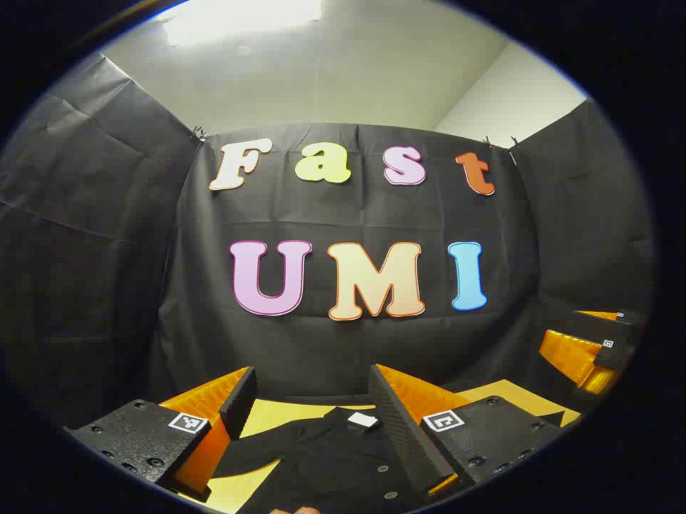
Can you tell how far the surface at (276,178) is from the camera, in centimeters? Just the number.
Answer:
83.8
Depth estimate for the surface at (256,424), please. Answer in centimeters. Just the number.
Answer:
39.7
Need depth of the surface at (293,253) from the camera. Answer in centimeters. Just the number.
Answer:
74.7
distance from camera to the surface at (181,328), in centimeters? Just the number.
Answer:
68.0
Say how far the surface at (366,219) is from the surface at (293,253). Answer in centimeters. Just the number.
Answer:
29.0
